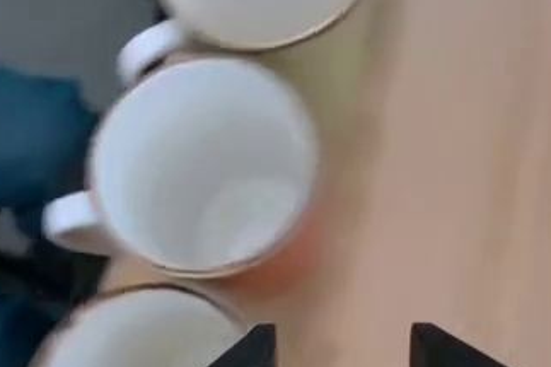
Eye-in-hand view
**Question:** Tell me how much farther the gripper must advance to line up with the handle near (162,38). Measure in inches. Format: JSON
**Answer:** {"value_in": 6.6}

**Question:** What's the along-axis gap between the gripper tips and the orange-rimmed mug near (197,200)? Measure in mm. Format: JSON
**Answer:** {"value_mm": 108}

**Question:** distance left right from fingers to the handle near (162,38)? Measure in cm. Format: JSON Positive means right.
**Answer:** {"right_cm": -7.2}

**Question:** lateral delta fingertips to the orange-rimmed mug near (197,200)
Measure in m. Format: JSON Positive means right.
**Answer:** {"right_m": -0.050}

